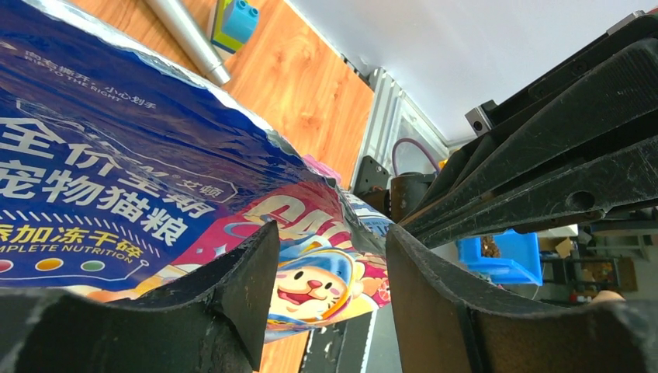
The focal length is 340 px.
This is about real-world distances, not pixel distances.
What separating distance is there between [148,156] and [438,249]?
2.236 feet

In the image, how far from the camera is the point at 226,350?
0.249ft

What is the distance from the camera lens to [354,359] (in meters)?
0.52

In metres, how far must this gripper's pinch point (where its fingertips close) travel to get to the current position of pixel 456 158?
0.09

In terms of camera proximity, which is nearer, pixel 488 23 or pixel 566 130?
pixel 566 130

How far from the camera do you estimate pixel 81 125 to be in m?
0.11

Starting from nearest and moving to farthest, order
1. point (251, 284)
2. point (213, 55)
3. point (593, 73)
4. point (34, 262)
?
1. point (251, 284)
2. point (593, 73)
3. point (34, 262)
4. point (213, 55)

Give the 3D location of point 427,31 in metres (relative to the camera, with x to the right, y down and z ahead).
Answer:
(0.167, -0.286, 0.604)

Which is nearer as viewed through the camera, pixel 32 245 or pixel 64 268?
pixel 32 245

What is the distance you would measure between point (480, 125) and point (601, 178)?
3.18 inches

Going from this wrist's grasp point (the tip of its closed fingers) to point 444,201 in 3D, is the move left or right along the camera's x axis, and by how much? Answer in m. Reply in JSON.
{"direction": "right", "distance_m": 0.050}

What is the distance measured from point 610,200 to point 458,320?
4.03 inches

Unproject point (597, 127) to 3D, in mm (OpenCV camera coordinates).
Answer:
(96, -23, 121)

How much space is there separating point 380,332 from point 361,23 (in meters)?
0.55

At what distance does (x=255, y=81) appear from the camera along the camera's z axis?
1.552ft

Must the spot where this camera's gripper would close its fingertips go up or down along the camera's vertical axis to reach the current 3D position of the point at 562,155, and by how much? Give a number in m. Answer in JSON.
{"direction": "up", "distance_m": 0.031}

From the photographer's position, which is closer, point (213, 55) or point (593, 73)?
point (593, 73)

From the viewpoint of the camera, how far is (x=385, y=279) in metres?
0.25

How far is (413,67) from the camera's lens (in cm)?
68.3

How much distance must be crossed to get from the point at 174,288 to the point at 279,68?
480 mm

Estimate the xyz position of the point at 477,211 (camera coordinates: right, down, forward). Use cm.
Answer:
(6.1, 0.9, 14.4)

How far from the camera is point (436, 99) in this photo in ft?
2.44

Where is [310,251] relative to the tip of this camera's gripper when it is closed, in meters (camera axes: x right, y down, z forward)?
(-0.013, 0.018, 0.044)

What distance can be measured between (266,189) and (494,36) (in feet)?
1.98

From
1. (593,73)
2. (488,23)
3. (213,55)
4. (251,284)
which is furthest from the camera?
(488,23)

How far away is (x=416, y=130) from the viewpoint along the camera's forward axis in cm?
76.3

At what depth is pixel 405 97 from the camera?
75.1cm
